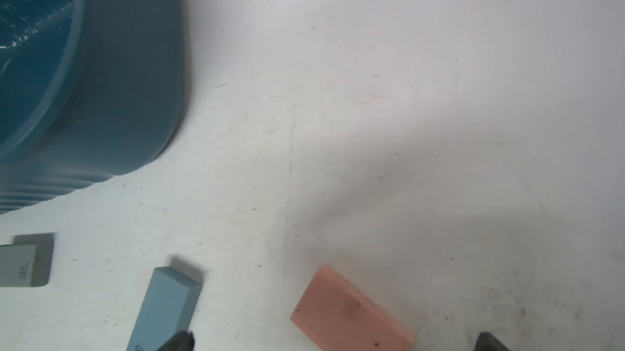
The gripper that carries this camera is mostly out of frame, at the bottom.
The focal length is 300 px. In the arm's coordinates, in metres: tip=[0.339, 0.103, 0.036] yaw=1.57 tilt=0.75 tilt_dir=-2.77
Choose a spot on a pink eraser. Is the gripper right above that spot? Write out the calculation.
Pink eraser: pixel (352, 330)
Where the gripper would land: (346, 333)
Error right in the image ≈ 0.002 m
Error up in the image ≈ 0.001 m
Image right, in the arm's axes = (cos(yaw), sin(yaw)) = (cos(1.57), sin(1.57)) = (0.001, 1.000)
Image up, in the arm's axes = (-sin(yaw), cos(yaw)) = (-1.000, 0.001)
Move = error right · image right + error up · image up = 0.002 · (0.001, 1.000) + 0.001 · (-1.000, 0.001) = (-0.001, 0.002) m
New position = tip + move = (0.339, 0.103) + (-0.001, 0.002) = (0.338, 0.105) m
Distance to move = √((-0.001)² + 0.002²) = 0.002 m
Lined up (within 0.02 m)? 0.002 < 0.02, so yes
